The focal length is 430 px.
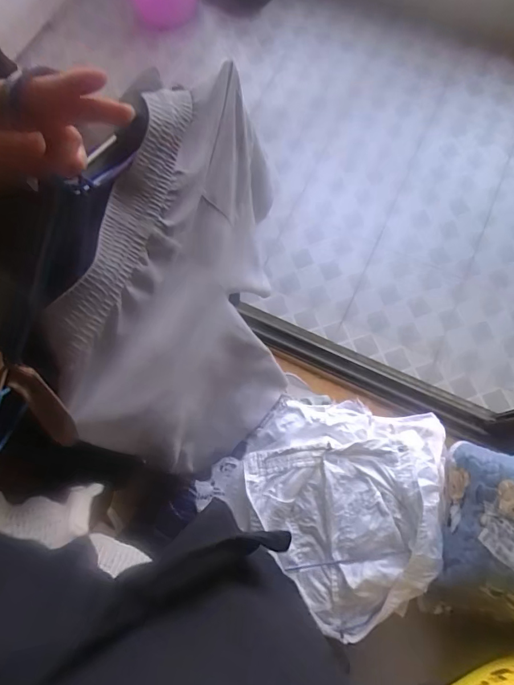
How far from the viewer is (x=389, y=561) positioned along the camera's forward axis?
0.764 m

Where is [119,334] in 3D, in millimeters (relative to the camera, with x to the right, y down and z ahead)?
(-143, -9, 450)

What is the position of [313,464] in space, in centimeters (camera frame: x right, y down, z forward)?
(10.0, 21.7, 77.4)

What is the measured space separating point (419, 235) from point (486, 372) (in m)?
0.515

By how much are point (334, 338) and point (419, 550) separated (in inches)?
28.43

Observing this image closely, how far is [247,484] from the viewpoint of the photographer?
773 millimetres

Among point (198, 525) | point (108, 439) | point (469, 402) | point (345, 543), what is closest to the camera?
point (108, 439)

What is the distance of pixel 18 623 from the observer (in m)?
0.308

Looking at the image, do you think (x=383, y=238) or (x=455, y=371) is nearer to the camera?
(x=455, y=371)

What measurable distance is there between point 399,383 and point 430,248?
1.631 ft

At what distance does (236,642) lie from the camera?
44.7 centimetres

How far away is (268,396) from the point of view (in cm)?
82.8

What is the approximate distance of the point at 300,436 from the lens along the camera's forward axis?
811 millimetres

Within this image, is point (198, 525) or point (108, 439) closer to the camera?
point (108, 439)

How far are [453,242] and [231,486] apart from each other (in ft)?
3.793

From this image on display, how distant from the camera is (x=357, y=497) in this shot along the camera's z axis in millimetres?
775

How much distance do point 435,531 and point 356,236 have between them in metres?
1.071

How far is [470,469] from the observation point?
0.741 meters

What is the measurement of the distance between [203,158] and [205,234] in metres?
0.134

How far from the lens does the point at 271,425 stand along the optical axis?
2.689 ft

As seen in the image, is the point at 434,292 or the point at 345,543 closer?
the point at 345,543

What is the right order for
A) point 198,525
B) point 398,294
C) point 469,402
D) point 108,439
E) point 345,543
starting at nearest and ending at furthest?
1. point 108,439
2. point 198,525
3. point 345,543
4. point 469,402
5. point 398,294

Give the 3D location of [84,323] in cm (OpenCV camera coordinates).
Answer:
(-16.2, -1.7, 40.6)
